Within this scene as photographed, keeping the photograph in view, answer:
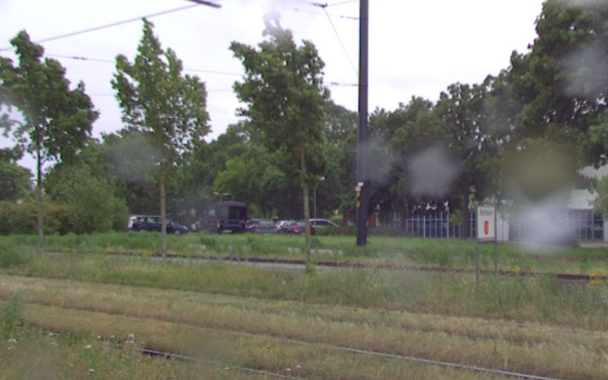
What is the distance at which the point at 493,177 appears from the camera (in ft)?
128

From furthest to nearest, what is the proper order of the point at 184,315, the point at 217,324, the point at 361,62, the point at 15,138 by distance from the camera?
the point at 361,62 → the point at 15,138 → the point at 184,315 → the point at 217,324

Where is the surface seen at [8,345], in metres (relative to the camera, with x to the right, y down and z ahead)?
(-3.11, 1.62, 8.77)

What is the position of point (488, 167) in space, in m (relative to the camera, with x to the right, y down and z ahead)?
(9.34, -1.10, 38.51)

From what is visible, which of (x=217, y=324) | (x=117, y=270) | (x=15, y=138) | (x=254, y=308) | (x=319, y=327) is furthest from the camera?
(x=15, y=138)

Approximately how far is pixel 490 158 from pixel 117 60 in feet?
96.8

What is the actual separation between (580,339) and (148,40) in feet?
51.5

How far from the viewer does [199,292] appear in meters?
16.5

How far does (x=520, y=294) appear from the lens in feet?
42.9

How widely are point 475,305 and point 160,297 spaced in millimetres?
6098

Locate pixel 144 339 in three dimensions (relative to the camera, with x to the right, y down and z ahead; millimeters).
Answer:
(-1879, 1757, 9632)

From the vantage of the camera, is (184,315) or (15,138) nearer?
(184,315)

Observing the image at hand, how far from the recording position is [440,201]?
53.6 m

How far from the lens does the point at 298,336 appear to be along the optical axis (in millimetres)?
9779

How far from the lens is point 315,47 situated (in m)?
17.8

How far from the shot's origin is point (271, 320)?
10.9 metres

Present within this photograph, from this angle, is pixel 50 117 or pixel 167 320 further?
pixel 50 117

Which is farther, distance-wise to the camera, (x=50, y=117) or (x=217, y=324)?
(x=50, y=117)

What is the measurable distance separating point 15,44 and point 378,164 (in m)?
30.4

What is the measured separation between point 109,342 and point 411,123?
146ft

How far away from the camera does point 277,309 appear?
1275 centimetres

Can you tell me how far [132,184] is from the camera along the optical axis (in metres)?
59.5

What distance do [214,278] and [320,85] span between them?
4.82 m
